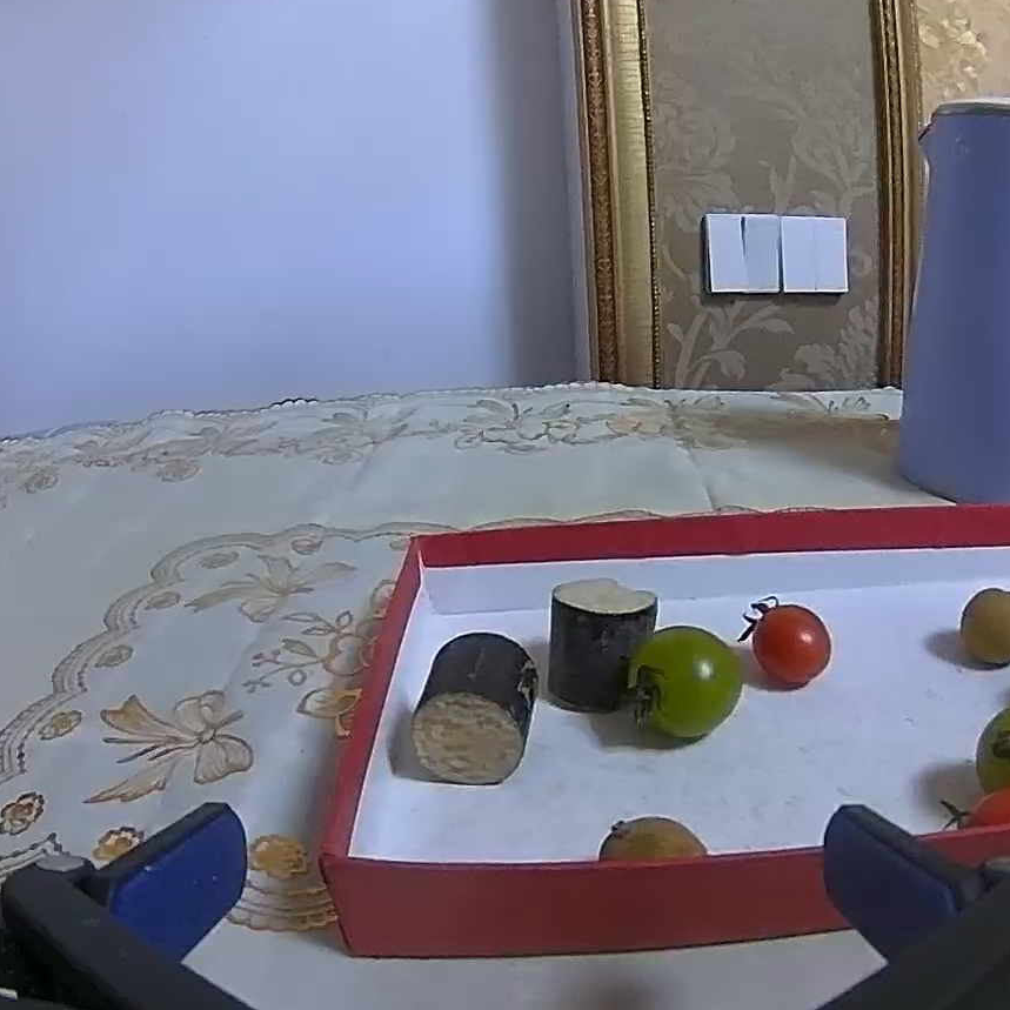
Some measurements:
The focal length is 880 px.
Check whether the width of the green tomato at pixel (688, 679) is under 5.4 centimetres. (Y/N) Y
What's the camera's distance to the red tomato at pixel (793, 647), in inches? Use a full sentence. The estimated depth of the red tomato at pixel (793, 647) from the camera is 11.4 inches.
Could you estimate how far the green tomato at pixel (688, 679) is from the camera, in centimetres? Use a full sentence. Measured from the camera, the green tomato at pixel (688, 679) is 25.9 centimetres away.
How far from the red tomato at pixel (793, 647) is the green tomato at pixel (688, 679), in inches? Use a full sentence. The distance of the green tomato at pixel (688, 679) from the red tomato at pixel (793, 647) is about 2.0 inches.
